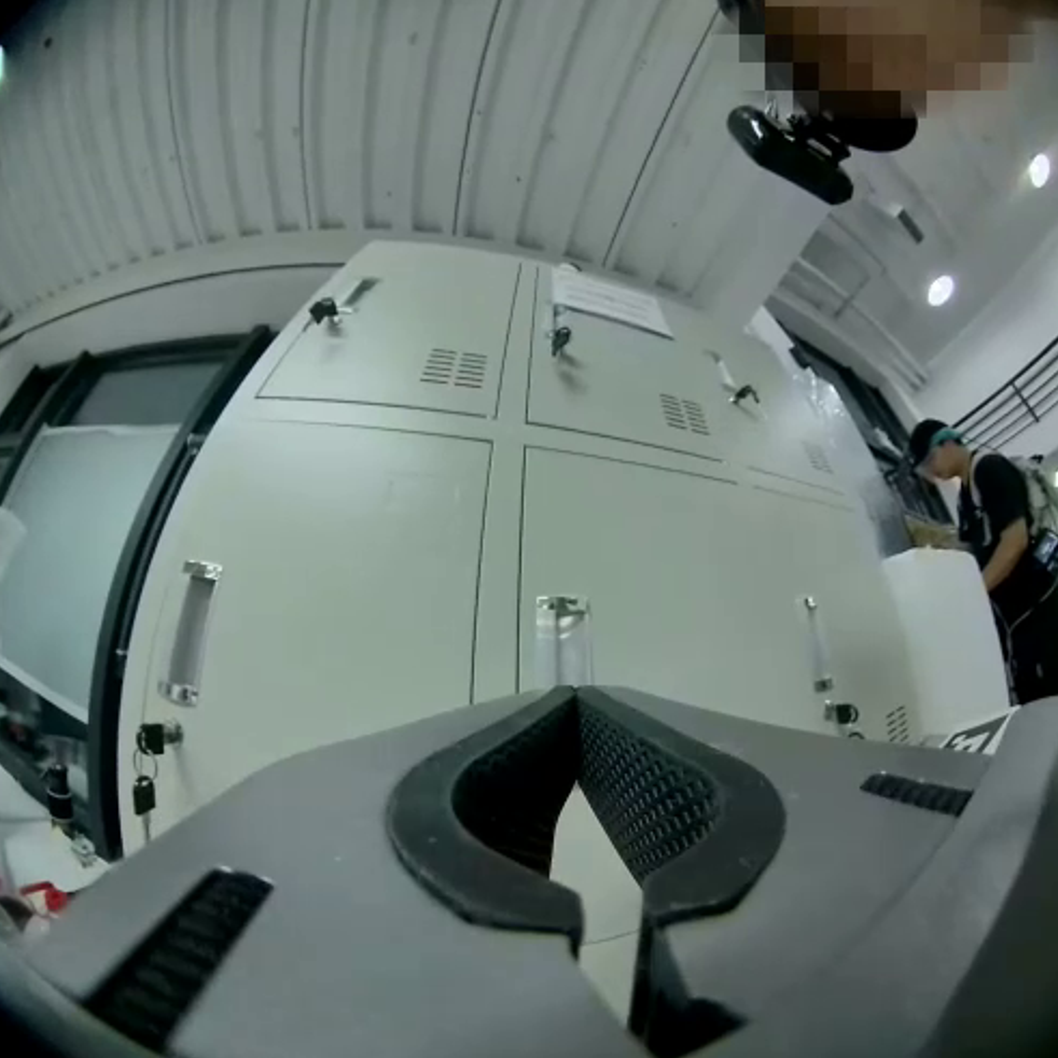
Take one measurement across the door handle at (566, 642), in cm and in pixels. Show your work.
Real size ≈ 4.1 cm
Edge pixels: (535, 642), (589, 642)
Size in the image = 589 − 535 = 54 px
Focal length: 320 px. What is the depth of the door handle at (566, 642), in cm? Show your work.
Distance = focal length × real size ÷ size in the image = 320 × 4.1 ÷ 54 = 24.3 cm
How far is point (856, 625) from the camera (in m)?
0.336
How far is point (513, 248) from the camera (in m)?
1.227
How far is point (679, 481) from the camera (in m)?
0.345
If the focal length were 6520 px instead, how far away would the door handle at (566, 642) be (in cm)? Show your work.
Distance = focal length × real size ÷ size in the image = 6520 × 4.1 ÷ 54 = 495.0 cm
